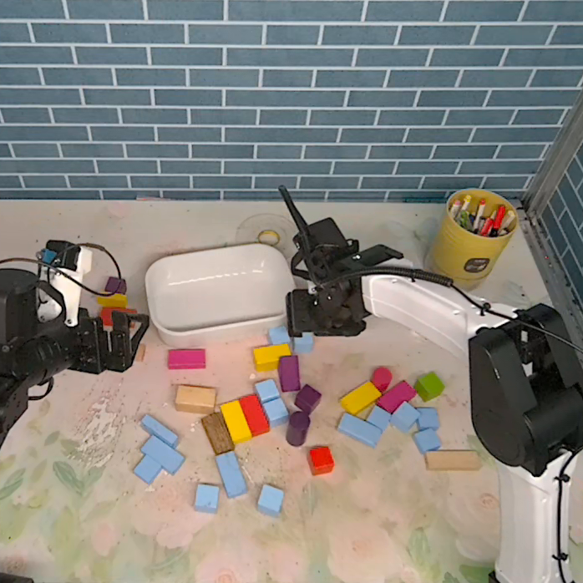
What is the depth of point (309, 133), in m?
1.134
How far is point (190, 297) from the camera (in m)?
1.090
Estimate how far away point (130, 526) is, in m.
0.843
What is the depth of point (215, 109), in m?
1.097
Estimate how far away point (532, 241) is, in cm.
122.1
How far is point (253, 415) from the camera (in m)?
0.931
